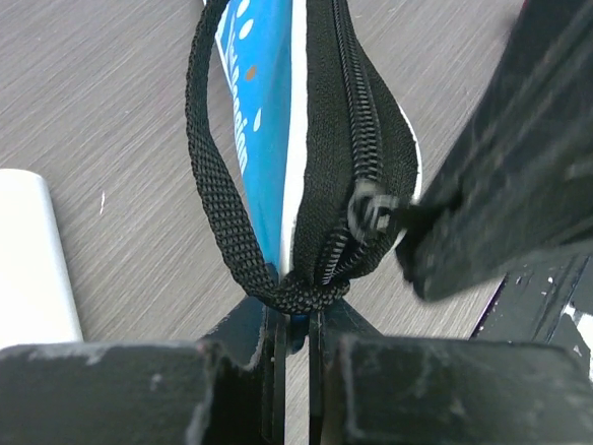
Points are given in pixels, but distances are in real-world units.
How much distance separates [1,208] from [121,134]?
145 mm

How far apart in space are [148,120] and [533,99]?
44.3 cm

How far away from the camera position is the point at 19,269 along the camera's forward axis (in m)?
0.324

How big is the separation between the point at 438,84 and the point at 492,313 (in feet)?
0.914

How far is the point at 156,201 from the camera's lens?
0.413 meters

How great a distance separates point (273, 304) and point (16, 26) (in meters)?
0.577

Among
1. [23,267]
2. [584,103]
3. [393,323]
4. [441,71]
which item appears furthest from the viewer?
[441,71]

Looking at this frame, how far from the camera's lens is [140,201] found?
1.353 feet

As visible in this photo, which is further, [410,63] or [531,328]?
[410,63]

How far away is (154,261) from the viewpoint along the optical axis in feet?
1.280

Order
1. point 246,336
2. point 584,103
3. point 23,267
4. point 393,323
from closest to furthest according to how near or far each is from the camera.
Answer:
1. point 584,103
2. point 246,336
3. point 23,267
4. point 393,323

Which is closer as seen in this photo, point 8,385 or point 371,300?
point 8,385

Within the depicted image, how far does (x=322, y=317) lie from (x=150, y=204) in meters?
0.356

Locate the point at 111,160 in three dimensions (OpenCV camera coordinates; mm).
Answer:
(-198, -67, 428)

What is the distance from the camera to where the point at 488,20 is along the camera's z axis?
53.2 cm

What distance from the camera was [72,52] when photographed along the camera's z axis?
477mm

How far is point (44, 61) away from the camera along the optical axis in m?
0.470

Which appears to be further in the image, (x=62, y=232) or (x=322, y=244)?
(x=62, y=232)

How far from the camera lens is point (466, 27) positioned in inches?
20.64

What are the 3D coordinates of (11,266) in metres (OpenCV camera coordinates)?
(-0.230, 0.036, 0.323)

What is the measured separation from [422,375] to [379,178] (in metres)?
0.066

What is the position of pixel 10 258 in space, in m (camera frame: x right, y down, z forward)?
(-0.232, 0.029, 0.325)

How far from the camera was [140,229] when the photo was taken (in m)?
0.402
